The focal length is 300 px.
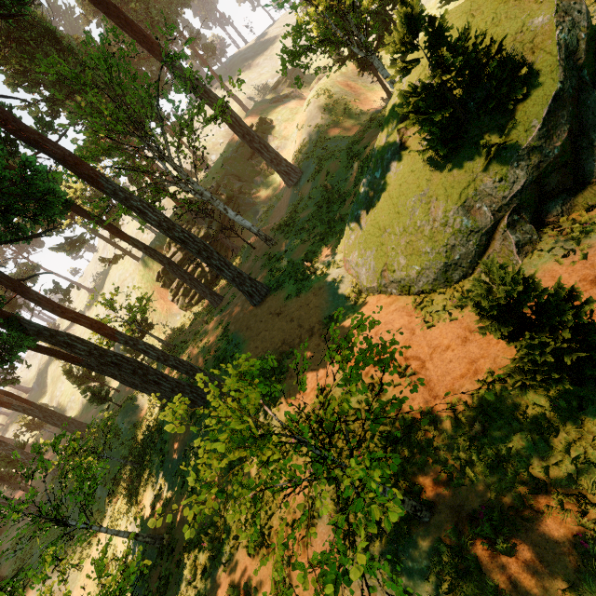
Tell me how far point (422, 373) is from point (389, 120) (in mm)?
9753

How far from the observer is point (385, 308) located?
1097 centimetres

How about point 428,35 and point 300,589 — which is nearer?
point 300,589

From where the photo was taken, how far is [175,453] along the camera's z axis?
1638cm

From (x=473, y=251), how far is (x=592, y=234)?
2534 mm

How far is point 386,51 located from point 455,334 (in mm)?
8024

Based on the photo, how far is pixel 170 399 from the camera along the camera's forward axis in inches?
805

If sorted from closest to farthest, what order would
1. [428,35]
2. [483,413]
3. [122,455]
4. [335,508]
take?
[483,413] → [335,508] → [428,35] → [122,455]

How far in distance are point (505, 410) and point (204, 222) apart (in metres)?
33.6

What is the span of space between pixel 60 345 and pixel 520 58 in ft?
64.5

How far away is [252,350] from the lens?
16062mm

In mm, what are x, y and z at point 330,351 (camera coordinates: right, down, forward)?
(572, 954, 5309)

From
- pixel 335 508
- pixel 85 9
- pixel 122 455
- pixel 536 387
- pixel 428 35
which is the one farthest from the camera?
pixel 85 9

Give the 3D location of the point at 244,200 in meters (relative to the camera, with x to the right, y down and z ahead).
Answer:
(-6.98, -12.68, 38.84)

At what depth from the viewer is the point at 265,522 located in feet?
29.1

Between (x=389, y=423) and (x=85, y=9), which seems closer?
(x=389, y=423)

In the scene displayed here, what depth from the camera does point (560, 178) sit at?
7895 millimetres

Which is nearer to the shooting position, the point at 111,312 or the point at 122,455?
the point at 122,455

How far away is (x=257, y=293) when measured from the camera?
18781 millimetres

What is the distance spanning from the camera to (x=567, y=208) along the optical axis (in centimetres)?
809

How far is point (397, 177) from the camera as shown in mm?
11164

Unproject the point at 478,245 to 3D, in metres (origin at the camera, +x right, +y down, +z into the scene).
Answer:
(5.30, -1.55, 8.76)

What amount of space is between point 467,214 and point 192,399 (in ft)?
50.4
